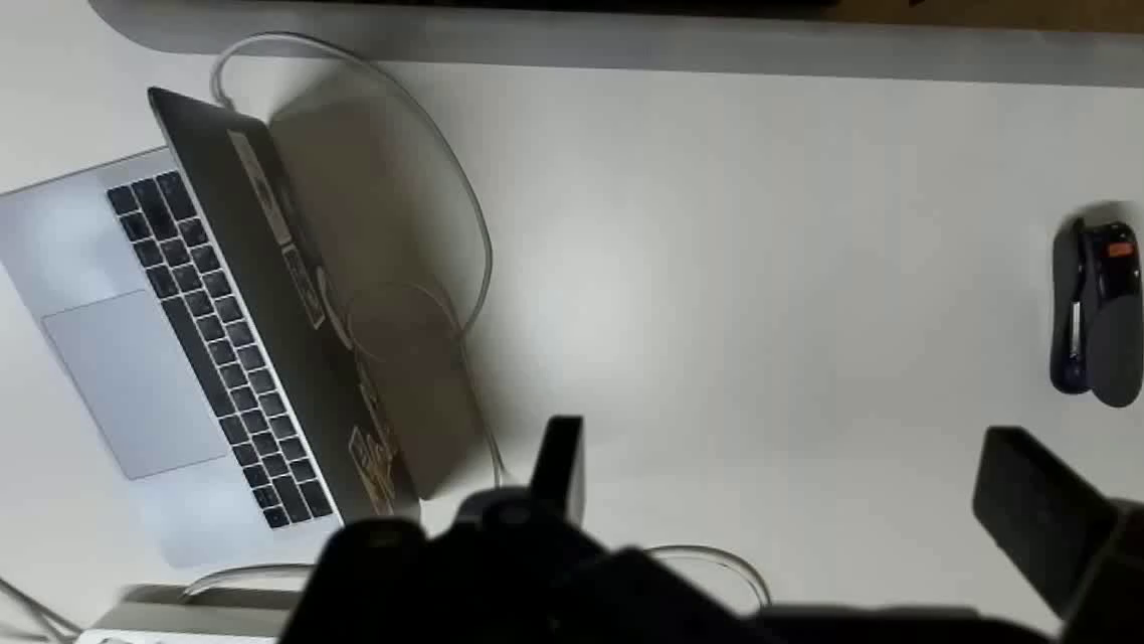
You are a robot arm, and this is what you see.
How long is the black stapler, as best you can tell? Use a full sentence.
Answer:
End to end, the black stapler spans about 4.8 inches.
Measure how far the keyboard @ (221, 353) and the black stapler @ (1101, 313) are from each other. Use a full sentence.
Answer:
As the crow flies, the keyboard to the black stapler is 24.5 inches.
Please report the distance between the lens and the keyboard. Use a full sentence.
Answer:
The keyboard lies at roughly 21.4 inches from the camera.
